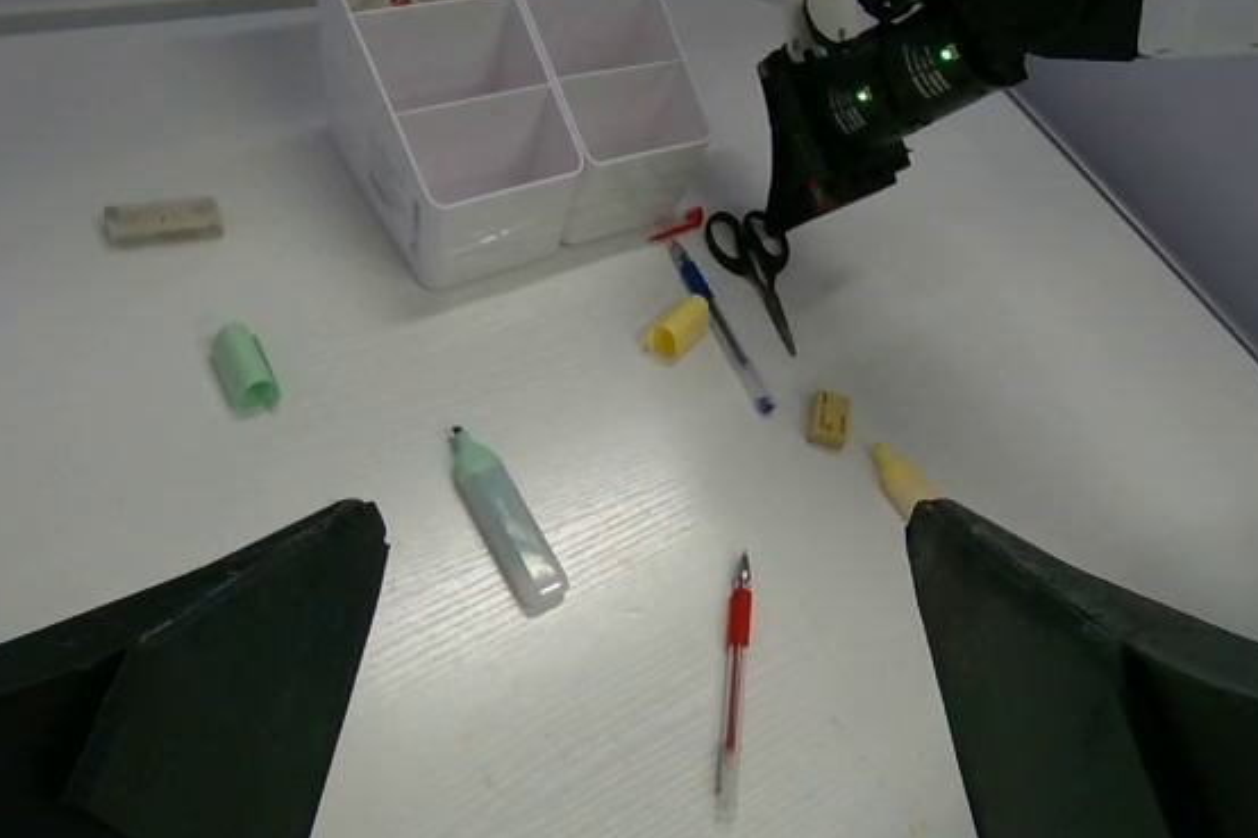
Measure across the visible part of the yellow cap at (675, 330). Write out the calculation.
Physical span ≈ 4.4 cm
Opposite edges: (655, 352), (704, 302)
Span in pixels = √((704 - 655)² + (352 - 302)²) = 70 px
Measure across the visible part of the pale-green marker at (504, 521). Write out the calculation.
Physical span ≈ 10.3 cm
Opposite edges: (454, 430), (551, 605)
Span in pixels = √((551 - 454)² + (605 - 430)²) = 200 px
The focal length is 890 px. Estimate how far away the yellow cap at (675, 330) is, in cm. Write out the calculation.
Distance from the camera = focal length · physical span / span in pixels = 890 · 4.4 / 70 = 55.9 cm
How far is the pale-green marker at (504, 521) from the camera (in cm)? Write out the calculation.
Distance from the camera = focal length · physical span / span in pixels = 890 · 10.3 / 200 = 45.8 cm
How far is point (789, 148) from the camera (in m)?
0.55
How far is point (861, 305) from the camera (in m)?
0.61
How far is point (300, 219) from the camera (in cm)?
50.5
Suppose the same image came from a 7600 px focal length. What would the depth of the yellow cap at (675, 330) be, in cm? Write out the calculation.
Distance from the camera = focal length · physical span / span in pixels = 7600 · 4.4 / 70 = 477.7 cm
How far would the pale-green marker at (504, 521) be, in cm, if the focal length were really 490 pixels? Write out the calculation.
Distance from the camera = focal length · physical span / span in pixels = 490 · 10.3 / 200 = 25.2 cm
